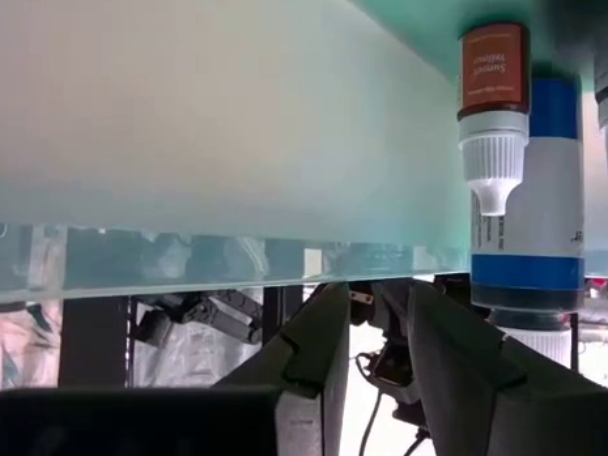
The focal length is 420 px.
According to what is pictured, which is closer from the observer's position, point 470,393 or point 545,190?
point 470,393

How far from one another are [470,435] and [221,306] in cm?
94.0

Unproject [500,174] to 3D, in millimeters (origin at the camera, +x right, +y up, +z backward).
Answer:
(49, 13, -101)

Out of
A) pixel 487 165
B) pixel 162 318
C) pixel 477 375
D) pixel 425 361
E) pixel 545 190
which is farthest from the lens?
pixel 162 318

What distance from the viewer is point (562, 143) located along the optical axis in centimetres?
12.3

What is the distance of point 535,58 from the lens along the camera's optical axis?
0.120 meters

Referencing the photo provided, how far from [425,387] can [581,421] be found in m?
0.049

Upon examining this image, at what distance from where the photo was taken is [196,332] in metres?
2.284

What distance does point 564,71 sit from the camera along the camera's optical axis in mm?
124

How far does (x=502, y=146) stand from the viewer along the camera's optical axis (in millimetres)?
100

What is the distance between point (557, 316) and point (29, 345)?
2184 millimetres

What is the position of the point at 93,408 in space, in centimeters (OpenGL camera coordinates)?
(-1.7, -1.5, -3.7)

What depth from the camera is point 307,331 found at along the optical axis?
0.253 ft

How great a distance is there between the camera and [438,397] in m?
0.074

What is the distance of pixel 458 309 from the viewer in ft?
0.276

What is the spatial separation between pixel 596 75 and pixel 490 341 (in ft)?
0.233

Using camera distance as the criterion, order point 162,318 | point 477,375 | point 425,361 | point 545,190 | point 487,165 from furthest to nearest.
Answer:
point 162,318
point 545,190
point 487,165
point 425,361
point 477,375

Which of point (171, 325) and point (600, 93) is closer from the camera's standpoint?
point (600, 93)

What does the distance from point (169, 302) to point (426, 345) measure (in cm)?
85.1

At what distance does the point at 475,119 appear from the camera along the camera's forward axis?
0.103m

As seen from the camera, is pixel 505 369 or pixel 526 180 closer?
pixel 505 369

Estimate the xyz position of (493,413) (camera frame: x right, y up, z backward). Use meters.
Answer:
(0.025, -0.024, -0.053)

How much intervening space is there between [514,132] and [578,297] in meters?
0.060
